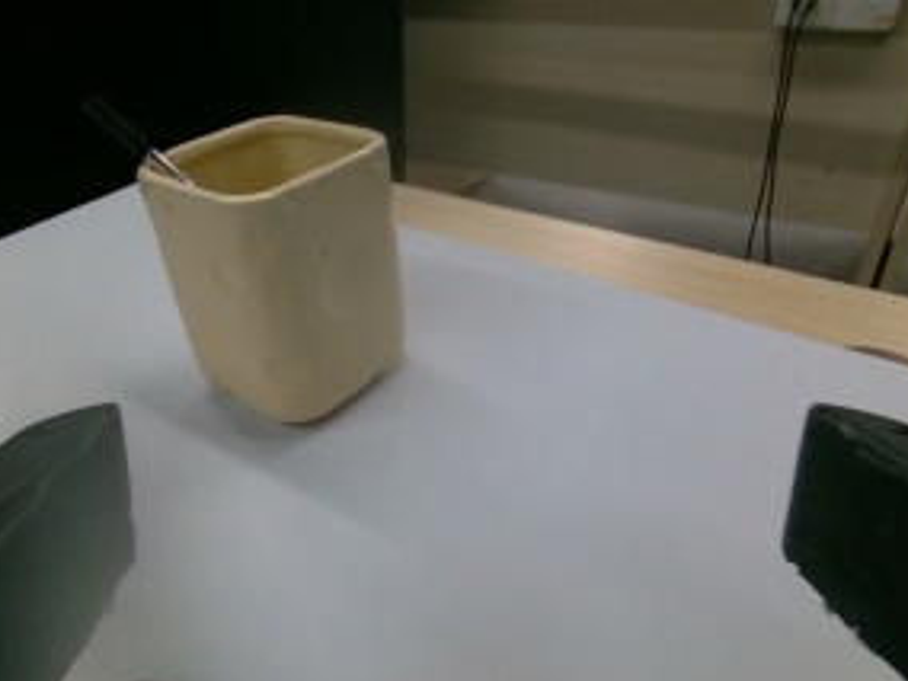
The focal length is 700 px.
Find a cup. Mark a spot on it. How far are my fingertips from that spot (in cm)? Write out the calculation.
Where the fingertips would meet: pixel (450, 423), depth ≈ 11.2 cm
Cup: pixel (276, 234), depth ≈ 24.9 cm
Ahead = object depth - fingertip depth = 24.9 - 11.2 = 13.7 cm
Right of the fingertips ≈ -5.1 cm
Down from the fingertips ≈ -5.9 cm
Straight-line distance = √(ahead² + right² + down²) = √(13.7² + (-5.1)² + (-5.9)²) = 15.8 cm
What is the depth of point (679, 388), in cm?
30.3
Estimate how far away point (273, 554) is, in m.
0.252
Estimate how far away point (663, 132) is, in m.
1.339
